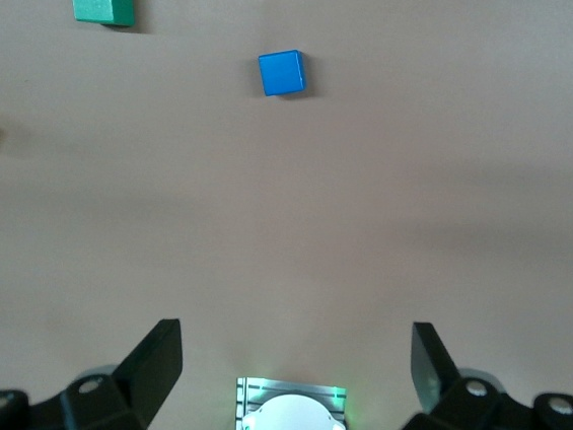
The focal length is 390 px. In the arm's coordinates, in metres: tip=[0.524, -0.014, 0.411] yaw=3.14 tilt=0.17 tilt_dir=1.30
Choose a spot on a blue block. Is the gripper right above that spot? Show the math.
Blue block: pixel (282, 69)
Where the gripper would land: (329, 148)
Error right in the picture ≈ -0.054 m
Error up in the picture ≈ 0.108 m
Picture right, in the arm's axes = (cos(yaw), sin(yaw)) = (cos(3.14), sin(3.14)) = (-1.000, 0.002)
Picture up, in the arm's axes = (-sin(yaw), cos(yaw)) = (-0.002, -1.000)
Move = error right · picture right + error up · picture up = -0.054 · (-1.000, 0.002) + 0.108 · (-0.002, -1.000) = (0.054, -0.108) m
New position = tip + move = (0.524, -0.014) + (0.054, -0.108) = (0.578, -0.122) m
Distance to move = √(0.054² + (-0.108)²) = 0.121 m
Lined up (within 0.02 m)? 0.121 ≥ 0.02, so no
